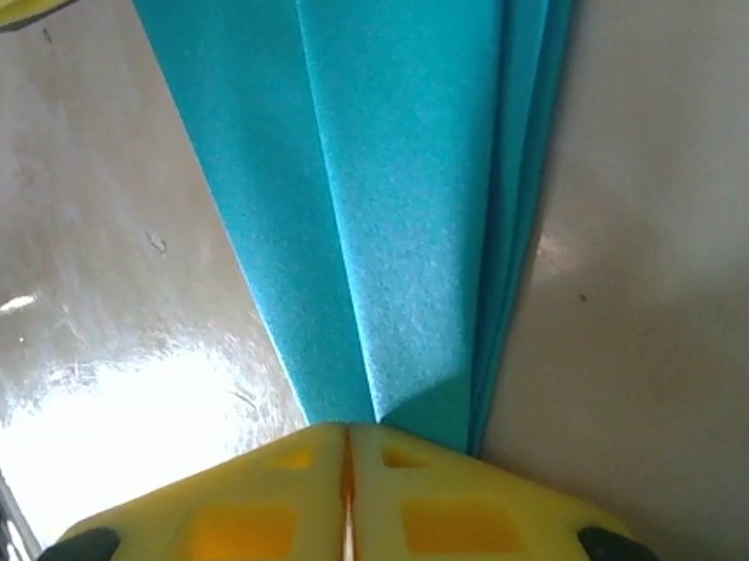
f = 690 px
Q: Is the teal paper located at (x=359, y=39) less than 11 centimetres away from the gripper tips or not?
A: yes
